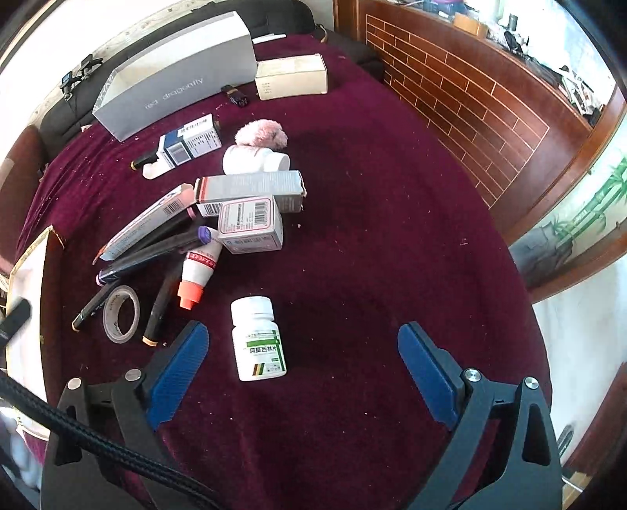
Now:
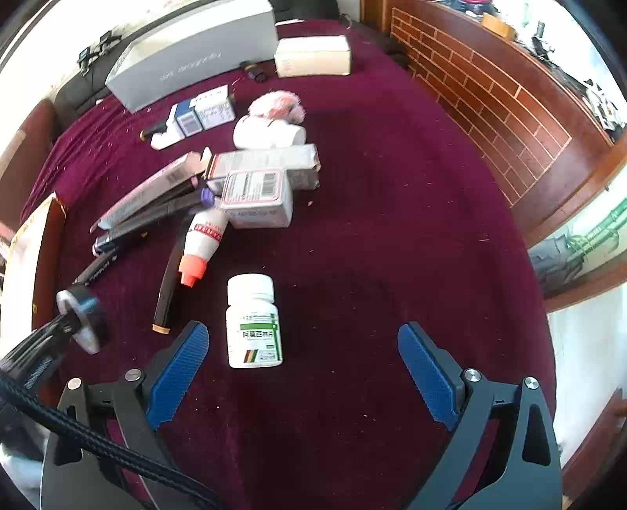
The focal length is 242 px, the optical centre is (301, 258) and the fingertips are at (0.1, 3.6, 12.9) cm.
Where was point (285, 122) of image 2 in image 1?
[270, 149]
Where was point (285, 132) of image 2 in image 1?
[270, 158]
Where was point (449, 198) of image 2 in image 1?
[429, 210]
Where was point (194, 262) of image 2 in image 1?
[191, 287]
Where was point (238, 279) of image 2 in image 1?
[240, 302]
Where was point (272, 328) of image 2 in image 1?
[275, 343]
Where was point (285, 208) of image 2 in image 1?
[277, 234]
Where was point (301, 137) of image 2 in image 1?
[285, 163]
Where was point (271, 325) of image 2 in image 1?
[274, 340]
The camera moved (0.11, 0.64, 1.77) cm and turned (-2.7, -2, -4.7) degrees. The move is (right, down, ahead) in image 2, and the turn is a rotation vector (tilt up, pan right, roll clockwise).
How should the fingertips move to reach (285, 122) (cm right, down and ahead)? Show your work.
Match in image 1: (270, 149)
Lens distortion: too large to triangulate
Depth ≈ 19.1 cm
Right of the camera ≈ -1.4 cm
Down from the camera ≈ -12.2 cm
Offset = (right, down, depth) - fingertips = (-1.4, -12.2, 19.1) - (0.1, 3.6, 12.9) = (-1.5, -15.8, 6.2) cm
If I closed now, would that point be between the fingertips? no
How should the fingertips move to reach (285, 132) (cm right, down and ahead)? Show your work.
Match in image 1: (270, 158)
Lens distortion: too large to triangulate
Depth ≈ 18.5 cm
Right of the camera ≈ -1.4 cm
Down from the camera ≈ -10.8 cm
Offset = (right, down, depth) - fingertips = (-1.4, -10.8, 18.5) - (0.1, 3.6, 12.9) = (-1.5, -14.4, 5.6) cm
If I closed now, would that point be between the fingertips? no
